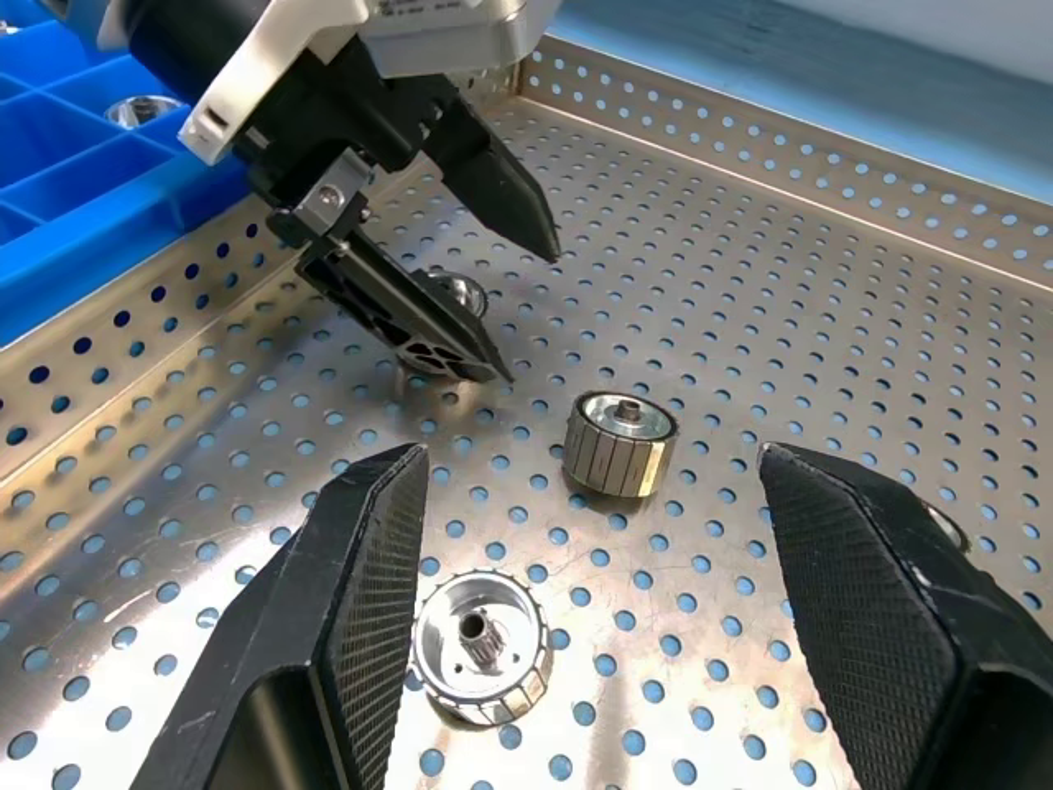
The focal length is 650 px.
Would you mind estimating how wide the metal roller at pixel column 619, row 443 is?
3.5 cm

